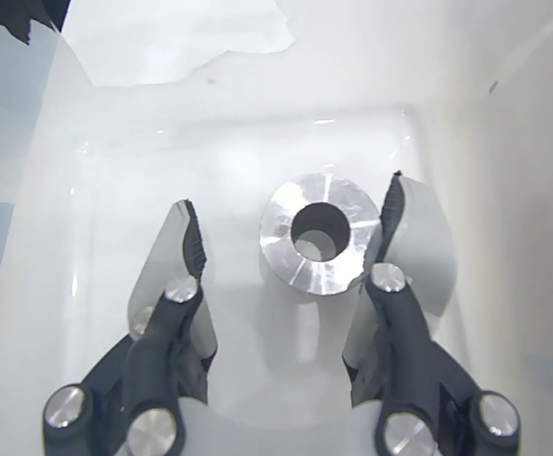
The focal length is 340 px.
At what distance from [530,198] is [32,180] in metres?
0.205

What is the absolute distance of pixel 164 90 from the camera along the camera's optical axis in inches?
5.52

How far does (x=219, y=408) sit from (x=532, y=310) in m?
0.122

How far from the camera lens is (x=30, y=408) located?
14.9cm

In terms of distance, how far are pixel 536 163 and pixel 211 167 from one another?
0.131m

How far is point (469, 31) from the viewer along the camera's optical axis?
10.6 cm

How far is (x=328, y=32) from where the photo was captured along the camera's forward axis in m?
0.112

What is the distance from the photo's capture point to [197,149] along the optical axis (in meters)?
0.167

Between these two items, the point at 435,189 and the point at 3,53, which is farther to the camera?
the point at 435,189

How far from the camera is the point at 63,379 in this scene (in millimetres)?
151

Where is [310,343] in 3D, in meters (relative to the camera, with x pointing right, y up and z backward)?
(0.014, -0.049, -0.147)

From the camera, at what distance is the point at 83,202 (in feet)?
0.545

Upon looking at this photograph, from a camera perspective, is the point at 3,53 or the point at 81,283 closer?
the point at 3,53

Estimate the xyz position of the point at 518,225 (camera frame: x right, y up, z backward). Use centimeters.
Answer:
(7.6, 0.0, -10.2)

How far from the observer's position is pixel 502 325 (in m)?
0.117

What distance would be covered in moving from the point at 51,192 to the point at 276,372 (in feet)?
0.441

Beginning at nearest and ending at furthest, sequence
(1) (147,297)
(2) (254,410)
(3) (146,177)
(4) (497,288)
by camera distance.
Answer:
(1) (147,297) → (4) (497,288) → (2) (254,410) → (3) (146,177)

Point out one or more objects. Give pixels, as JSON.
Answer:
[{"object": "silver metal bushing", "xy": [280, 216]}]
